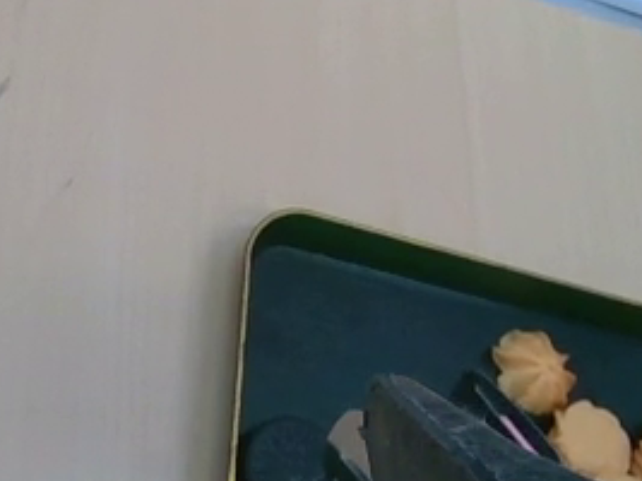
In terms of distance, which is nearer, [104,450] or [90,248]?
[104,450]

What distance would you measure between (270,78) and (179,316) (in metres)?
0.146

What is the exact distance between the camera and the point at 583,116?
0.588 metres

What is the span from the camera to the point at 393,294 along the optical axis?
465 mm

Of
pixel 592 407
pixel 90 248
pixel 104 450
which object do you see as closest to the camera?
pixel 104 450

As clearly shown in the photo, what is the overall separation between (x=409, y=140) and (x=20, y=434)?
0.862 feet

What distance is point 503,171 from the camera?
1.763 ft

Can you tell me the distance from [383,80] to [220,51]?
9.5 centimetres

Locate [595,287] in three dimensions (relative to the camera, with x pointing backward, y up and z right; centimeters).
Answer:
(-53.2, -2.6, 14.4)

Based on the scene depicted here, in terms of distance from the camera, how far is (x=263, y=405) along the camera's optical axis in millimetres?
405

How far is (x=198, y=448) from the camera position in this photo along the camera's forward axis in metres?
0.386

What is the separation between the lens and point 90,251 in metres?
0.400

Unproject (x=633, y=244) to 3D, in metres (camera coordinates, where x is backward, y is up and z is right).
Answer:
(-0.561, -0.003, 0.172)

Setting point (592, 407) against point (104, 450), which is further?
point (592, 407)

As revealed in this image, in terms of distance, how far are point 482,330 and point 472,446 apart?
37.4 centimetres

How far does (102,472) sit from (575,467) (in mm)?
219

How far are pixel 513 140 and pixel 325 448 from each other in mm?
232

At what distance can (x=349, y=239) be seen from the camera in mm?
451

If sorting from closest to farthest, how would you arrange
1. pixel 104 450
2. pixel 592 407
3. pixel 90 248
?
1. pixel 104 450
2. pixel 90 248
3. pixel 592 407

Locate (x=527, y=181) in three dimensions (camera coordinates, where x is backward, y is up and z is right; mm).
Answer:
(-542, 31, 110)

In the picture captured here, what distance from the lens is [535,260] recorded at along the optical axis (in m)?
0.520

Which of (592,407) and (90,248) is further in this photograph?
(592,407)

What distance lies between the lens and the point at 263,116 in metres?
0.475
